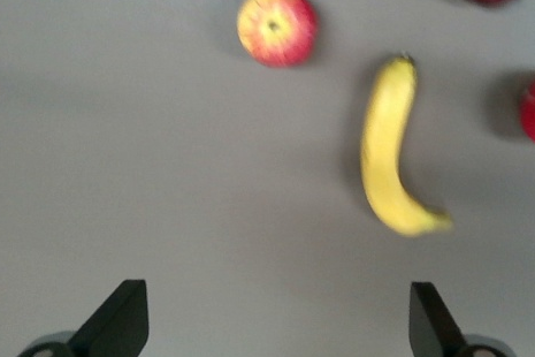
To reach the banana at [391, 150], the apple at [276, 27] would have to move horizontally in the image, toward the right.
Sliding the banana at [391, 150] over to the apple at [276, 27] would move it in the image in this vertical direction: up.
